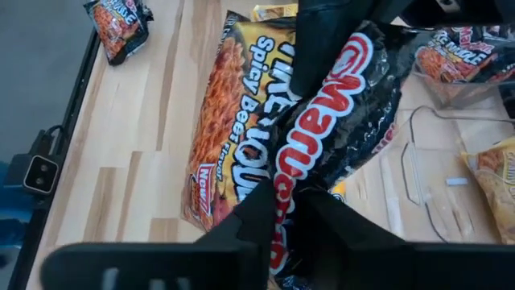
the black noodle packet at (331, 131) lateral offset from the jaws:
Right: 1.4 centimetres
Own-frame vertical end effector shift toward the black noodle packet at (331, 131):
Up
